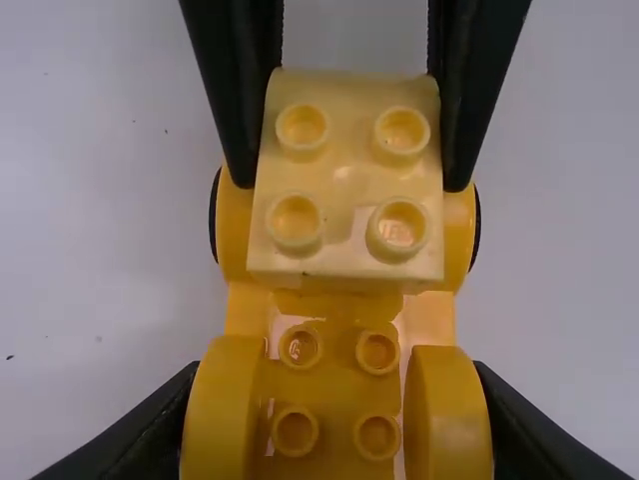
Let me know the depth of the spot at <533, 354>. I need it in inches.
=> 4.1 in
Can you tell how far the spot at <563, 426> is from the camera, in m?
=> 0.100 m
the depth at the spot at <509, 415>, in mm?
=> 68 mm
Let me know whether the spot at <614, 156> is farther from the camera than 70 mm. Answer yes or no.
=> yes
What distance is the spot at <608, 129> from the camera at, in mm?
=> 126 mm
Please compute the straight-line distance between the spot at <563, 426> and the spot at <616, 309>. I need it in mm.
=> 36 mm
